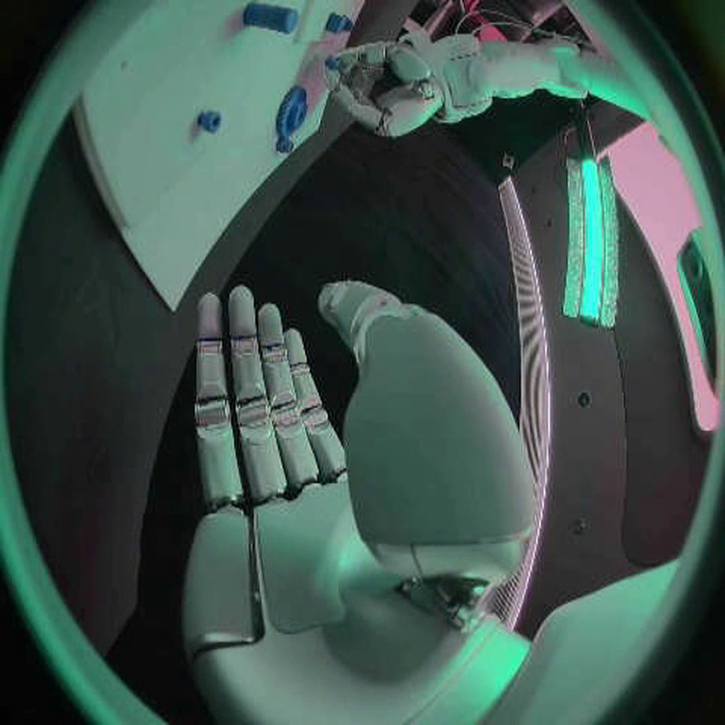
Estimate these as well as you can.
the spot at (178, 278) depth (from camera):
15.8cm
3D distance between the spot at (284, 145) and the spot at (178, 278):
20.3cm
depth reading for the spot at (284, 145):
21.6cm
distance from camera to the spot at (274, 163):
23.9cm
